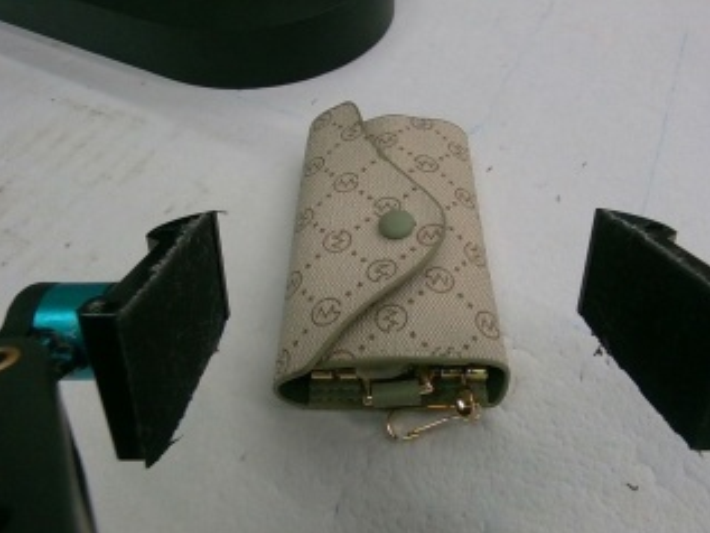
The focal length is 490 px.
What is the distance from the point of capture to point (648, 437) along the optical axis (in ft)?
0.425

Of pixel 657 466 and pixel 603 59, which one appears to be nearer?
pixel 657 466

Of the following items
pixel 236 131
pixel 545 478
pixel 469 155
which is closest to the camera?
pixel 545 478

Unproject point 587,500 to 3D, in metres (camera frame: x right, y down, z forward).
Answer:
(0.059, 0.059, 0.121)

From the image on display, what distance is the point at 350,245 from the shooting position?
13.8 centimetres

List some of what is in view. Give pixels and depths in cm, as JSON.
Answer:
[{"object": "beige patterned key case", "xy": [395, 276], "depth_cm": 12.8}]

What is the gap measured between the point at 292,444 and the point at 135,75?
205 mm

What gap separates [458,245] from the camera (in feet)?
0.474

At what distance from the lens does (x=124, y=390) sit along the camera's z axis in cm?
6.3

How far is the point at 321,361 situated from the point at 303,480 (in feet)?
0.107

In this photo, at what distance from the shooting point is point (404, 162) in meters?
0.163

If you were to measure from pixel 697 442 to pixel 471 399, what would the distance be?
60 millimetres

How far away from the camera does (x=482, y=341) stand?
0.127 m

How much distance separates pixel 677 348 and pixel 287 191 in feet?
0.470

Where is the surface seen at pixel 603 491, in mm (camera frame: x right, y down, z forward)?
(63, 57, 122)

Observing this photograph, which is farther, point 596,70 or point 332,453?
point 596,70

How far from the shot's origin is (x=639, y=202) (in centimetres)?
18.0

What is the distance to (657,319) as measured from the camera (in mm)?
85
